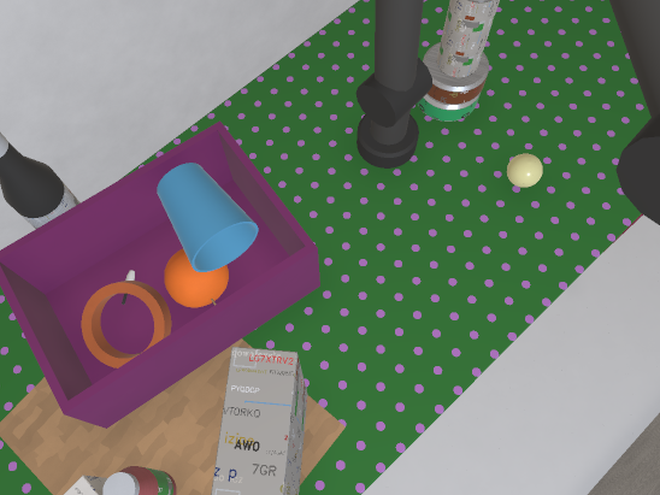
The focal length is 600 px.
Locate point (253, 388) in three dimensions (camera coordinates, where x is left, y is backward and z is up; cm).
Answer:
(6.3, -48.5, -11.4)

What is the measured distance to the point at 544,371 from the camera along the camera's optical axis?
4.949 ft

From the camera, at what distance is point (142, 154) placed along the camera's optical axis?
1071 millimetres

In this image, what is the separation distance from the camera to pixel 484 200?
78.8 centimetres

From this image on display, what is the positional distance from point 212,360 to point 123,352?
0.357 ft

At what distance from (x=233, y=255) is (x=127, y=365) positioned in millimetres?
173

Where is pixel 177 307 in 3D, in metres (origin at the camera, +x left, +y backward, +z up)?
(0.189, -0.729, -0.074)

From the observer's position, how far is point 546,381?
59.03 inches

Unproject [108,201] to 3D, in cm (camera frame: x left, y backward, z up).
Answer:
(25.4, -67.0, 5.2)

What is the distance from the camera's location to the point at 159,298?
68.6 cm

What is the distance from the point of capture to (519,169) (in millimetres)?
762

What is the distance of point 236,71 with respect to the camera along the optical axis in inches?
43.37

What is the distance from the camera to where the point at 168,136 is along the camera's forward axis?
3.569 ft

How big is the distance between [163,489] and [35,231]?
0.308 metres

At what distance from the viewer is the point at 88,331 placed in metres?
0.679

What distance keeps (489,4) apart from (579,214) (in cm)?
28.9
